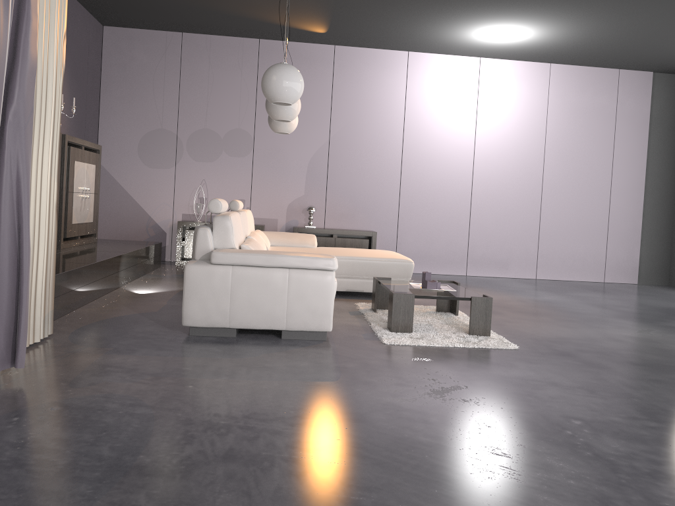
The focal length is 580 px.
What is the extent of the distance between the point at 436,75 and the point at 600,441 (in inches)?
250

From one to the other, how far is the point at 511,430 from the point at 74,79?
6.18 meters

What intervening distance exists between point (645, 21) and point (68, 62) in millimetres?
6243

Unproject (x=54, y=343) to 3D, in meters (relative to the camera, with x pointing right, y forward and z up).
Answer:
(-1.57, 3.23, -0.66)

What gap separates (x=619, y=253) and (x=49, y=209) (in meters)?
7.52

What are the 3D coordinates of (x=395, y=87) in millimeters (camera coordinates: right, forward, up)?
(788, 7883, 1840)

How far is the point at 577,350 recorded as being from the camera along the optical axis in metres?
3.83

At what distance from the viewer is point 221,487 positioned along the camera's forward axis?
5.65ft

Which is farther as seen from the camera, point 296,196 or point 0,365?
point 296,196

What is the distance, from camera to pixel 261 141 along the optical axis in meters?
7.75

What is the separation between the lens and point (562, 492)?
5.96 feet

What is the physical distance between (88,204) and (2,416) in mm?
4285

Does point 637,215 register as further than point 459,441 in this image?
Yes

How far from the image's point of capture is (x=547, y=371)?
3241mm

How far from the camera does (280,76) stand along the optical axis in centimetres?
404

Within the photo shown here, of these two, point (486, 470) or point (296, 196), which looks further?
point (296, 196)

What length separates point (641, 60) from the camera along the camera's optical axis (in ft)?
25.1

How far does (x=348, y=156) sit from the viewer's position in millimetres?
7860

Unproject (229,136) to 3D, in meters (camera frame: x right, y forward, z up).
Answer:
(-1.42, 7.71, 1.15)

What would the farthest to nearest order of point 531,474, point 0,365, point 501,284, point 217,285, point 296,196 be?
point 296,196, point 501,284, point 217,285, point 0,365, point 531,474

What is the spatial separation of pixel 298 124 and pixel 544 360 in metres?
5.11

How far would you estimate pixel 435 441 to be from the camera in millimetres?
2160

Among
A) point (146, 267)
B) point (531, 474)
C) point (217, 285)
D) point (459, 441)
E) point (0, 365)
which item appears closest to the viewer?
point (531, 474)
